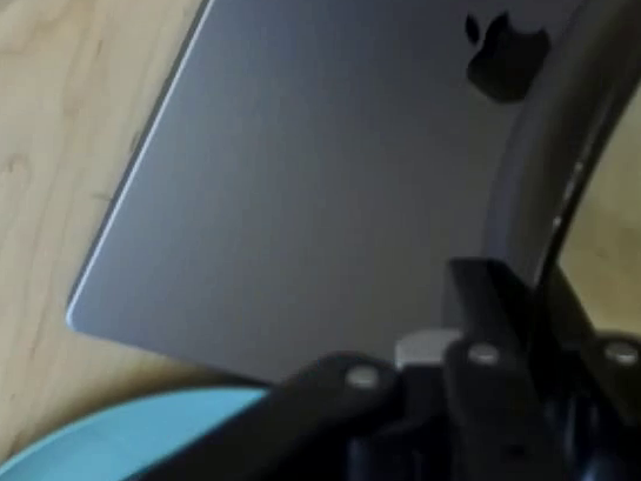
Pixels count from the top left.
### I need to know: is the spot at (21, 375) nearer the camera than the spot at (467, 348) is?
No

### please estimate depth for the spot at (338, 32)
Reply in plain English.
In this image, the depth of the spot at (338, 32) is roughly 33.1 cm.

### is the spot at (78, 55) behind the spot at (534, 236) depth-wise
Yes

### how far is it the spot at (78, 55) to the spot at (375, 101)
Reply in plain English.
As the crow flies, the spot at (78, 55) to the spot at (375, 101) is 11.6 cm.

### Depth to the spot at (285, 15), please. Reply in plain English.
The camera's distance to the spot at (285, 15) comes out to 32.4 cm.

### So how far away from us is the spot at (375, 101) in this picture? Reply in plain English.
The estimated depth of the spot at (375, 101) from the camera is 34.9 cm.

